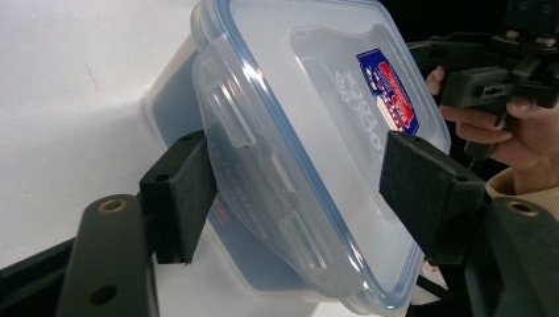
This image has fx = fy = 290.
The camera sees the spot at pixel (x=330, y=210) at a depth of 7 cm.
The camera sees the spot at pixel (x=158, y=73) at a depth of 14 cm.
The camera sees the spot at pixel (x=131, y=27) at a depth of 14 cm.
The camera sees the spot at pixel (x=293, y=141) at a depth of 7 cm.
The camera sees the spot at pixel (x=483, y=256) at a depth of 6 cm.
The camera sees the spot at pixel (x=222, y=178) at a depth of 9 cm.
